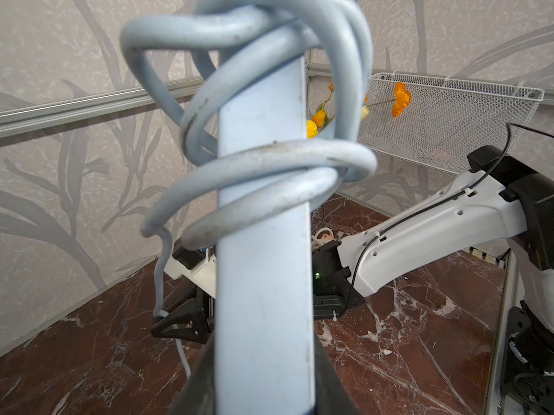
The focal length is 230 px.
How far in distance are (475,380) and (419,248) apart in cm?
35.8

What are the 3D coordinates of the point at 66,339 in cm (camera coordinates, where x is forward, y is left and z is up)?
(46.9, 44.6, -26.1)

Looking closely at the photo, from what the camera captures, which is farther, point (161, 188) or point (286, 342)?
point (161, 188)

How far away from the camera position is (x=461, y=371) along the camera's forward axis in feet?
1.484

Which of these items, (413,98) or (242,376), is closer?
(242,376)

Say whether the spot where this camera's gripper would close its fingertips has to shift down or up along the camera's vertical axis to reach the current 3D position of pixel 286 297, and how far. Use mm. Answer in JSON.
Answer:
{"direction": "up", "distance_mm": 27}

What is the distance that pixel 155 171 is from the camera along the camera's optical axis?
1.924 ft

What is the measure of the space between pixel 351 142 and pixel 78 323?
68.1cm

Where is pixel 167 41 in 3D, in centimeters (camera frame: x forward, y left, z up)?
(5.9, 2.9, 4.0)

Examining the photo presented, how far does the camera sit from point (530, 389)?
424 mm

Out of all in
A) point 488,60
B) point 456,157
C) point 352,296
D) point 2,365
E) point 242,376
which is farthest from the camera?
point 456,157

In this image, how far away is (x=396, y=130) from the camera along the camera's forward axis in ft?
2.379

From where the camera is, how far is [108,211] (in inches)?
20.99

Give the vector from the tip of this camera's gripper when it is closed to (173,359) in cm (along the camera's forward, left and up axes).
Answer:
(35.2, 20.0, -23.0)

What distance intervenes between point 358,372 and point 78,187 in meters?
0.660

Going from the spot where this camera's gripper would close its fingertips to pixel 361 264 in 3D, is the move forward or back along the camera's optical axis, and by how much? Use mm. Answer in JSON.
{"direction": "forward", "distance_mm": 202}

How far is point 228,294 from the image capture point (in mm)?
64

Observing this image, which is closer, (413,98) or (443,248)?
(443,248)

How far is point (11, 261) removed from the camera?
1.403 ft

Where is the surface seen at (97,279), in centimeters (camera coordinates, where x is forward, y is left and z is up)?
(56.9, 45.7, -17.1)

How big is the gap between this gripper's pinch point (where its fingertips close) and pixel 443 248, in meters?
0.263

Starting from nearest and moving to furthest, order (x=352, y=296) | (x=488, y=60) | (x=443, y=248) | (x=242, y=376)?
1. (x=242, y=376)
2. (x=443, y=248)
3. (x=352, y=296)
4. (x=488, y=60)

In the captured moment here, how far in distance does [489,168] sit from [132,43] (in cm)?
33.9

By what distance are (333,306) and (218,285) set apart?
275 mm

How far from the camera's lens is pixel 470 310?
0.546 meters

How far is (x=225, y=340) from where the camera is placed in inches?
2.46

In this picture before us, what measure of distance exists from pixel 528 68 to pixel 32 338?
1198 mm
